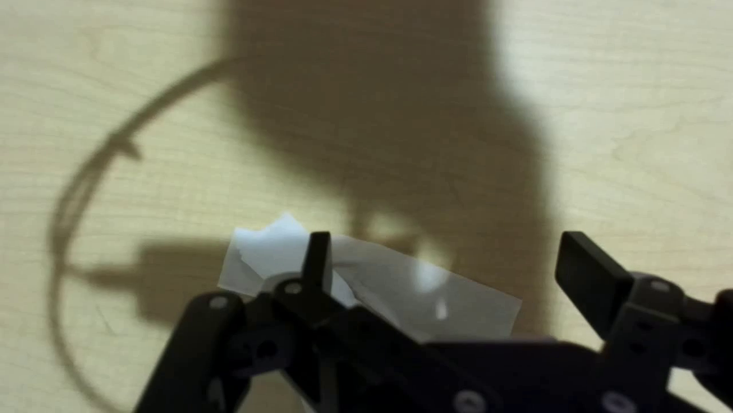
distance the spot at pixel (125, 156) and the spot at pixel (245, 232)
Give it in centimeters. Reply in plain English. Going straight from the spot at pixel (125, 156) to the spot at pixel (245, 232) covers 7.9 centimeters.
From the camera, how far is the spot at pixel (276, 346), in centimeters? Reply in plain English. The spot at pixel (276, 346) appears at a camera distance of 11.5 centimeters.
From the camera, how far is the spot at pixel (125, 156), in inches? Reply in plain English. In camera coordinates, the spot at pixel (125, 156) has a depth of 9.3 inches.
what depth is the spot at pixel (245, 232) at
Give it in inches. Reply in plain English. From the viewpoint of this photo, the spot at pixel (245, 232) is 9.4 inches away.
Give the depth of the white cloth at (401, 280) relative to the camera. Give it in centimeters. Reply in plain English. The distance from the camera to the white cloth at (401, 280) is 24.3 centimeters.
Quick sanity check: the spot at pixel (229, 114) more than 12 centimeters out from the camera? yes
